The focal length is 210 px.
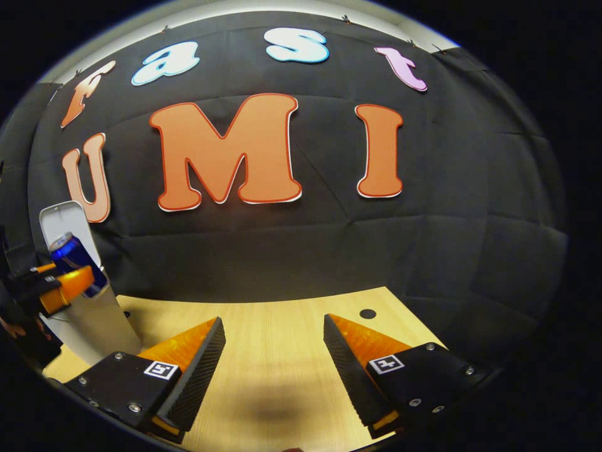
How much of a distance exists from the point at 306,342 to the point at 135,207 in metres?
0.725

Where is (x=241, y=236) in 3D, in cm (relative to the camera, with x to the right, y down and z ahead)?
(-17.9, 3.7, 58.5)

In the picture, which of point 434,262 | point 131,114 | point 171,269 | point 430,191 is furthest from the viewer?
point 434,262

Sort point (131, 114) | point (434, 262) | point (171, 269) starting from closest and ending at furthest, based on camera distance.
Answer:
1. point (131, 114)
2. point (171, 269)
3. point (434, 262)

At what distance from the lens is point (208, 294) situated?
641 millimetres

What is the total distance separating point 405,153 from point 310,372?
0.832m

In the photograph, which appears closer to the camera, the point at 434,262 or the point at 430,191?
the point at 430,191

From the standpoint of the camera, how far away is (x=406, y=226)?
2.326 feet

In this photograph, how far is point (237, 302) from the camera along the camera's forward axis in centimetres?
69.0

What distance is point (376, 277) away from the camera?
30.36 inches

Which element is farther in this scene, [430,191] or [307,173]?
[430,191]

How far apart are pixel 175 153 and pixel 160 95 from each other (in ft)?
0.789

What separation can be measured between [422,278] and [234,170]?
38.40 inches

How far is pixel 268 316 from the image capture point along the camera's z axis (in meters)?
0.651

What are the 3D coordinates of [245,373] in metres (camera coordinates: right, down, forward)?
(-0.130, 0.461, 0.399)

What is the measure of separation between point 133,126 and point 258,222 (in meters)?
0.529

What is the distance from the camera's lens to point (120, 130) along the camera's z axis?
35.7cm

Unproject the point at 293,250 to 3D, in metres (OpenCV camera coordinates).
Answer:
(-0.022, 0.090, 0.641)

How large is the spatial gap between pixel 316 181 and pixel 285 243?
0.236 m

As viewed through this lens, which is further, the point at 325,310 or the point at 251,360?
the point at 325,310

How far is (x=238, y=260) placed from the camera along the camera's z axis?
0.613 meters

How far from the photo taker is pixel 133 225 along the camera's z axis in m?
0.480

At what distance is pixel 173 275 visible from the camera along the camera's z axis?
1.908ft
